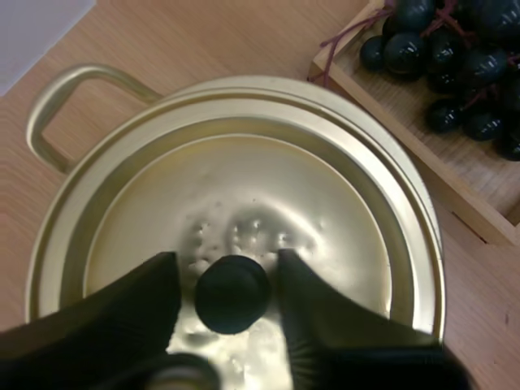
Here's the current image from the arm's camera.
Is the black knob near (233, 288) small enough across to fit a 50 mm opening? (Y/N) Y
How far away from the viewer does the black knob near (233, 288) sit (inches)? Roughly 4.2 in from the viewpoint.
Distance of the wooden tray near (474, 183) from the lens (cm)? Close to 19.8 cm.
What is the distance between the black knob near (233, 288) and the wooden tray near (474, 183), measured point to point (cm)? Roughly 17.4 cm.
